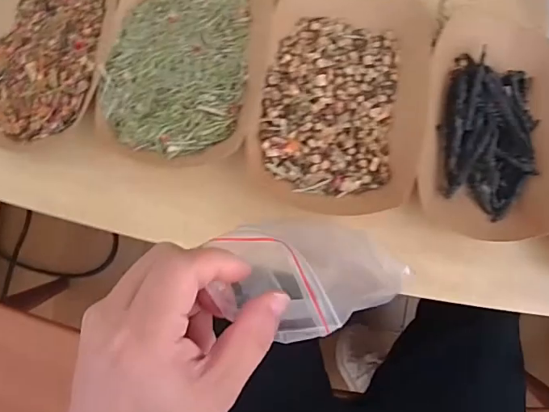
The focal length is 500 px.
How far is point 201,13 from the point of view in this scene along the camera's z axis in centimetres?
36.4

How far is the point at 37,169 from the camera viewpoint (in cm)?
35.8

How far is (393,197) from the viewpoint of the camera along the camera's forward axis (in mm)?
332

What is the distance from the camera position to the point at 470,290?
35.3cm

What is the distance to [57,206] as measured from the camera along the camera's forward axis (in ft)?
1.188

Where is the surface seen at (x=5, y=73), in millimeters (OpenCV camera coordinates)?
(-216, -102, 347)

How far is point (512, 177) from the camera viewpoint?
35.0cm

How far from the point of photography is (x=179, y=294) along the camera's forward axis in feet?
0.678

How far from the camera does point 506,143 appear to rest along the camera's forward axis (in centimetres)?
35.3

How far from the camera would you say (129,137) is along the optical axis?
340 mm

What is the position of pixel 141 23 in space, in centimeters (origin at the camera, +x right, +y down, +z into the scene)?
(-10.2, -13.9, 35.5)
